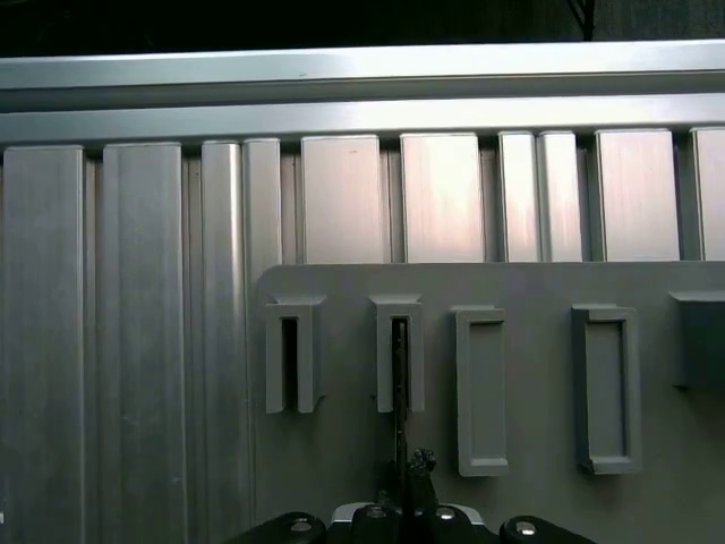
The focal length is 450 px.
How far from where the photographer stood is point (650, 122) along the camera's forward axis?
18.0 centimetres

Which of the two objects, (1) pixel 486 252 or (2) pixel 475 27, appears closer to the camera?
(1) pixel 486 252

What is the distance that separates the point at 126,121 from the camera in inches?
6.94

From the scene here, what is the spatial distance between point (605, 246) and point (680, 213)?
37 mm

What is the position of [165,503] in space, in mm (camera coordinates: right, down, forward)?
(-75, 87, 171)

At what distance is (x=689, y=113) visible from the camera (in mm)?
181

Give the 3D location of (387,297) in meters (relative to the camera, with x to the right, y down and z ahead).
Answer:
(0.010, 0.007, 0.169)

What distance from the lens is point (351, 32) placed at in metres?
1.02

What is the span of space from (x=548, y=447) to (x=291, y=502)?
0.325ft

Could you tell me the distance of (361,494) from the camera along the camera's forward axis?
0.17 meters

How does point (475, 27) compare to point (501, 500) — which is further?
point (475, 27)

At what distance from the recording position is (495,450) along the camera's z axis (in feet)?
0.52

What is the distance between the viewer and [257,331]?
16.9 centimetres

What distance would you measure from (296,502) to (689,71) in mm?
232

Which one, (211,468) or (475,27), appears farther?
(475,27)

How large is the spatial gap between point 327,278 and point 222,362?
52 mm

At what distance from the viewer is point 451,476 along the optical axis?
167 mm
